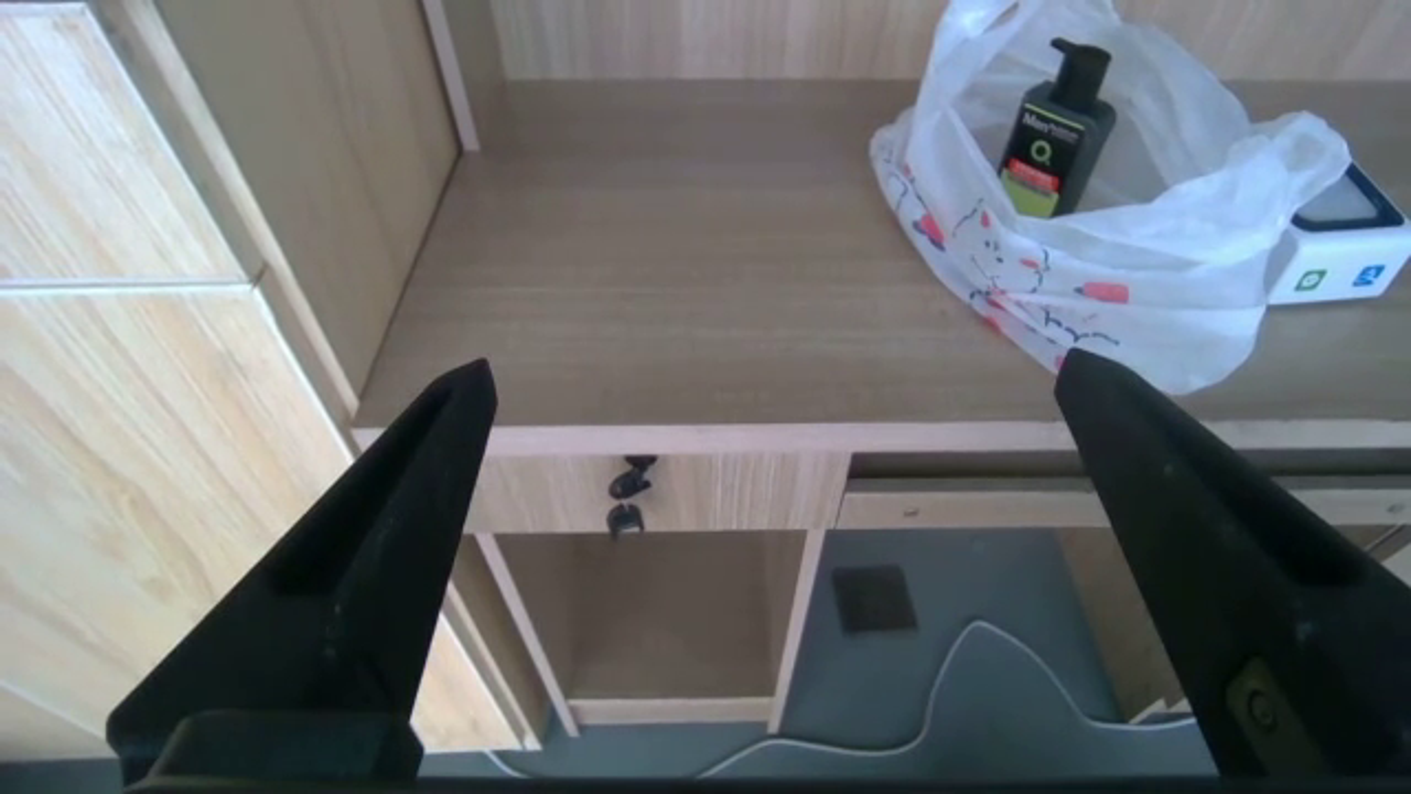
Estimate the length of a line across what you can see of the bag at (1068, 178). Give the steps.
Real size ≈ 26.3 cm
Edges: (917, 95), (1269, 289)
Size in the image = sqrt((1269 - 917)^2 + (289 - 95)^2) = 402 px
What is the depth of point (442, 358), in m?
0.483
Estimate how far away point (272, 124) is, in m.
0.359
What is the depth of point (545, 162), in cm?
63.3
